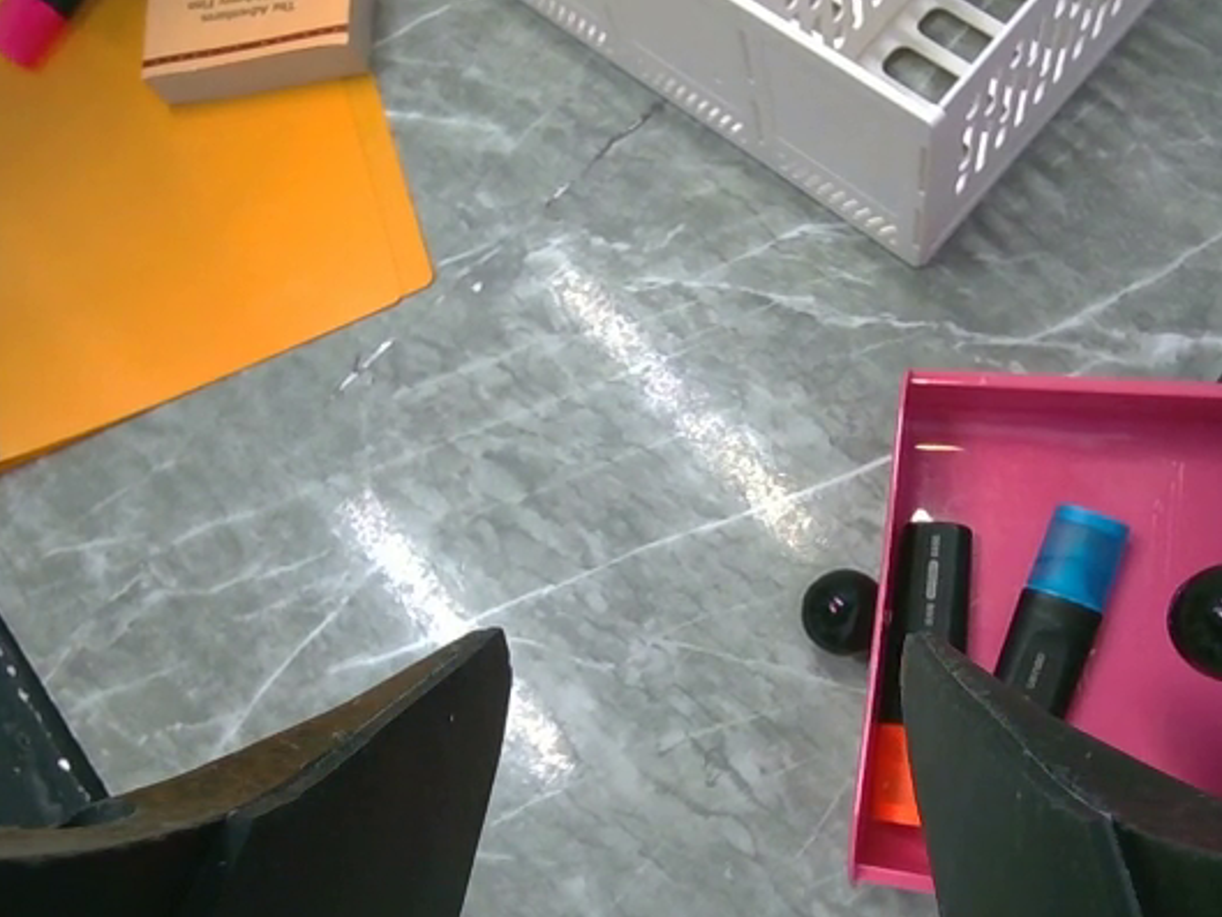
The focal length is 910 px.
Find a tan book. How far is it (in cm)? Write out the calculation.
Position in the image: (213, 45)
Edges: (144, 48), (368, 48)
Apparent size = 368 − 144 = 224 px
Physical size ≈ 10.8 cm
Distance = focal length × physical size ÷ apparent size = 910 × 10.8 ÷ 224 = 43.9 cm
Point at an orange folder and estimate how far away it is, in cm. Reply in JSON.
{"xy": [162, 245], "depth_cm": 42.4}
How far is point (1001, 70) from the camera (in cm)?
30.1
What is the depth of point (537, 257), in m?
0.395
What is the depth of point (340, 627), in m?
0.372
